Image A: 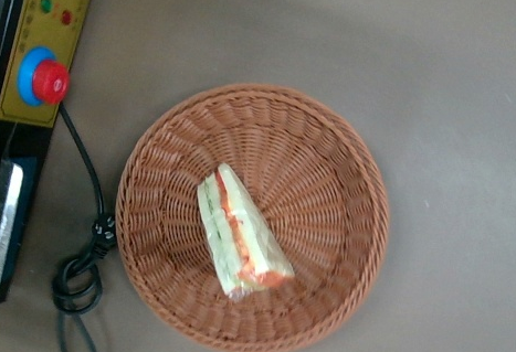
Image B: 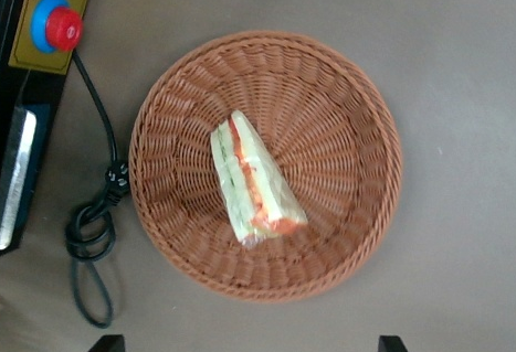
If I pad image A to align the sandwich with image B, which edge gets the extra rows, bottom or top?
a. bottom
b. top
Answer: a.
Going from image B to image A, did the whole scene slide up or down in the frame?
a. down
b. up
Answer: a.
